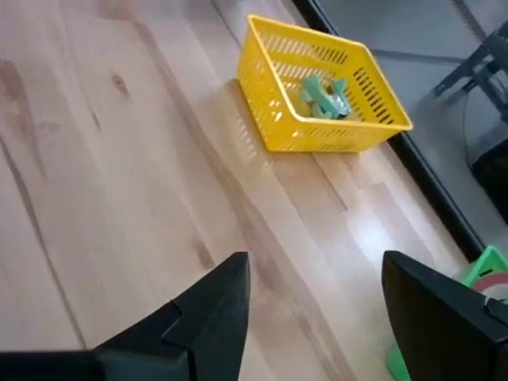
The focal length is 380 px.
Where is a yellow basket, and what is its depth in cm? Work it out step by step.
Location: (289, 51)
Endpoints: (238, 78), (403, 111)
Apparent size = √((403 - 238)² + (111 - 78)²) = 168 px
Real size ≈ 16.2 cm
Distance = focal length · real size / apparent size = 380 · 16.2 / 168 = 36.6 cm
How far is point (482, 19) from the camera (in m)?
3.96
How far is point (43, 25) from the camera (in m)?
0.27
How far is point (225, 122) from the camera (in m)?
0.32
